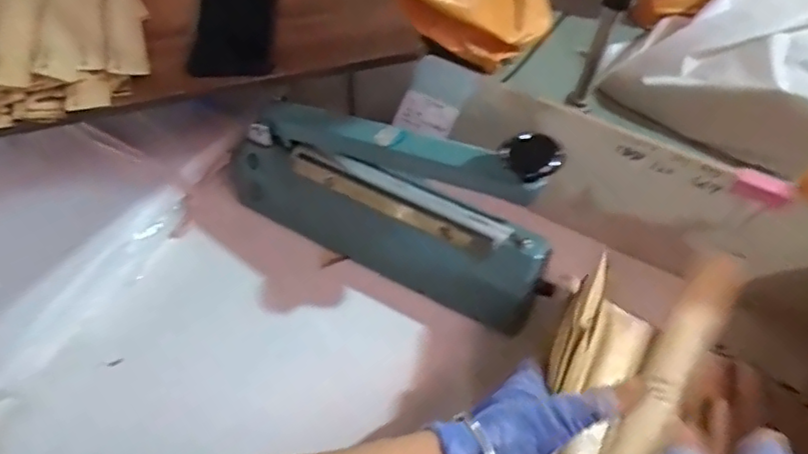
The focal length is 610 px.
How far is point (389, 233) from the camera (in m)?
0.518
